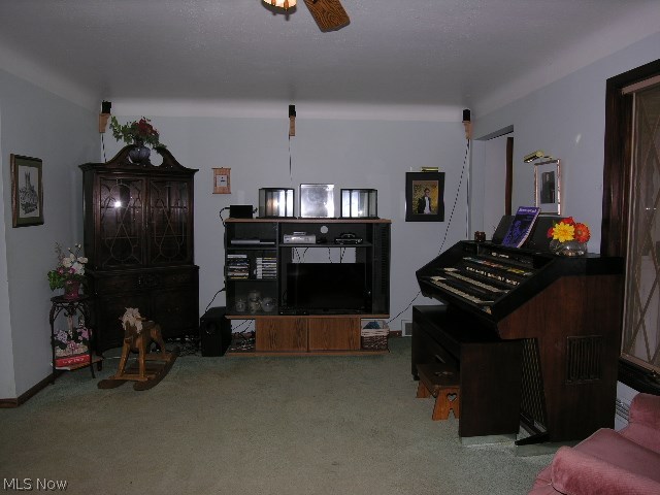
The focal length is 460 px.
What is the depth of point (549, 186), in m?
3.296
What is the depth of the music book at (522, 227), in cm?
324.9
